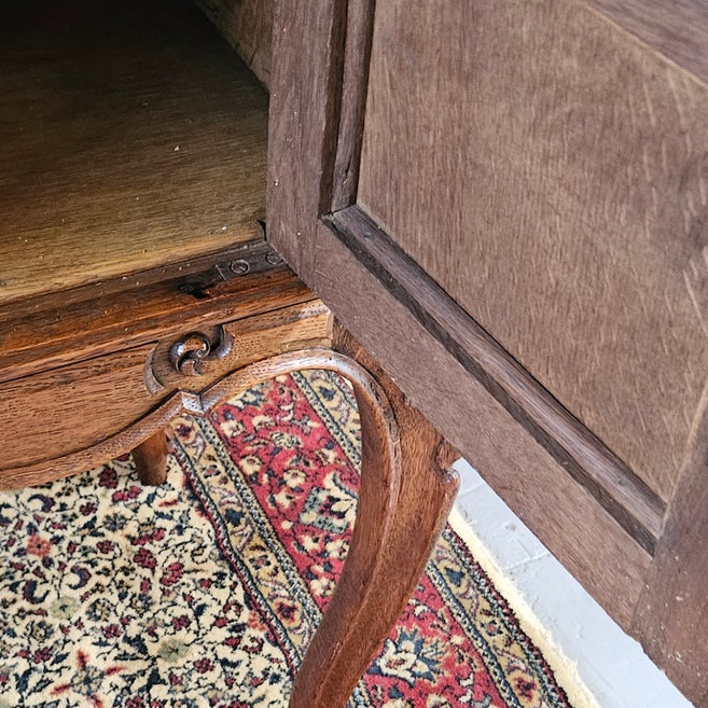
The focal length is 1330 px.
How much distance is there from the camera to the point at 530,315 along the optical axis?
23.5 inches

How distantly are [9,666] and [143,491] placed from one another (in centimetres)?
27

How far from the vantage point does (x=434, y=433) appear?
2.93 ft

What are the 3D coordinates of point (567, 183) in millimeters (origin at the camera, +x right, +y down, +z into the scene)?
(84, -68, 544)

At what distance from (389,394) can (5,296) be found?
0.84 ft

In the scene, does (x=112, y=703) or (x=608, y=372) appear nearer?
(x=608, y=372)

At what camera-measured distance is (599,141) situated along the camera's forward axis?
1.71 feet

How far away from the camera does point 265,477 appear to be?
150cm

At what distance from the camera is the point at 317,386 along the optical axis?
1629mm

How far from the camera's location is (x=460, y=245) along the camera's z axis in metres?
0.63

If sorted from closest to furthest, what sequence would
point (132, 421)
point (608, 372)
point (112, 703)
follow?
point (608, 372), point (132, 421), point (112, 703)

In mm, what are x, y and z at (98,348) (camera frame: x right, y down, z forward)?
(-143, -3, 738)

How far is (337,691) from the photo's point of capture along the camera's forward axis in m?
1.07

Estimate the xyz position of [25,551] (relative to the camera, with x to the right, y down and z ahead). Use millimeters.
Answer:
(-347, 209, 1383)

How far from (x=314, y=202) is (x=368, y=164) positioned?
0.18 ft

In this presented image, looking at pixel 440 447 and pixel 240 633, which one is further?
pixel 240 633

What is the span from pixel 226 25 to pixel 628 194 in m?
0.56

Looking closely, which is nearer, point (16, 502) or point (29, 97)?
point (29, 97)

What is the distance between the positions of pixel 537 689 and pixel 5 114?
751 mm

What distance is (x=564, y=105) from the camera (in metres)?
0.53

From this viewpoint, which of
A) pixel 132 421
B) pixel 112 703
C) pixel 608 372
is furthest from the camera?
pixel 112 703

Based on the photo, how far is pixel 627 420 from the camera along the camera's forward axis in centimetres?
56

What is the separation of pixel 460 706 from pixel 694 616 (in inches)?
30.4
